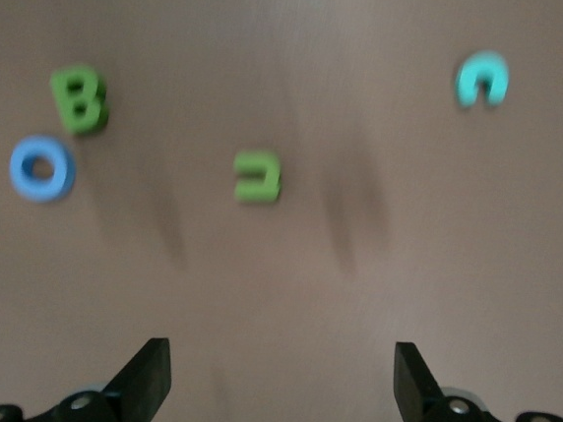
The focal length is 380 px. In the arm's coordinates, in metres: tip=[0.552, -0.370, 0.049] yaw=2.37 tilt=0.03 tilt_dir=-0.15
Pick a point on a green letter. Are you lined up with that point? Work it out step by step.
Green letter: pixel (78, 86)
Going straight down, the gripper lands at: (291, 314)
Gap right in the image: about -0.113 m
Gap up in the image: about 0.130 m
Image right, in the arm's axes = (cos(yaw), sin(yaw)) = (cos(2.37), sin(2.37)) = (-0.717, 0.697)
Image up, in the arm's axes = (-sin(yaw), cos(yaw)) = (-0.697, -0.717)
Move = gap right * image right + gap up * image up = -0.113 * (-0.717, 0.697) + 0.130 * (-0.697, -0.717) = (-0.010, -0.172) m
New position = tip + move = (0.552, -0.370) + (-0.010, -0.172) = (0.542, -0.542) m
Distance to move = sqrt((-0.010)^2 + (-0.172)^2) = 0.172 m
Lined up (within 0.02 m)? 0.172 >= 0.02, so no
